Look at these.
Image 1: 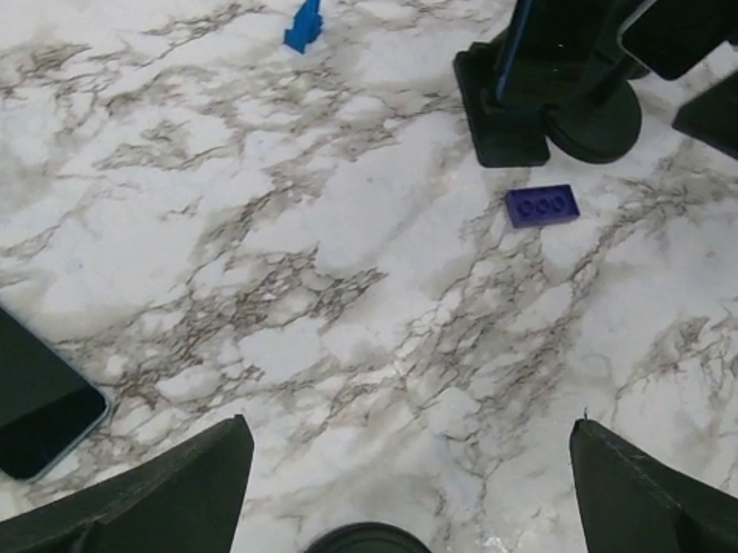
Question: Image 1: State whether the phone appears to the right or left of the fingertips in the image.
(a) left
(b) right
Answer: a

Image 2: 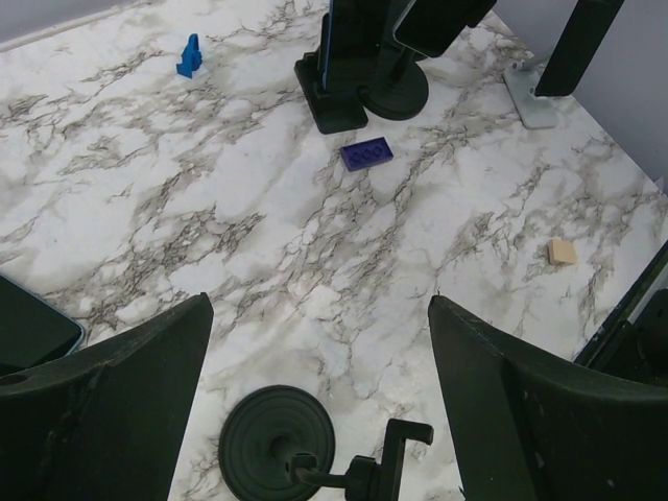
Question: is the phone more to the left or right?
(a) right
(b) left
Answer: b

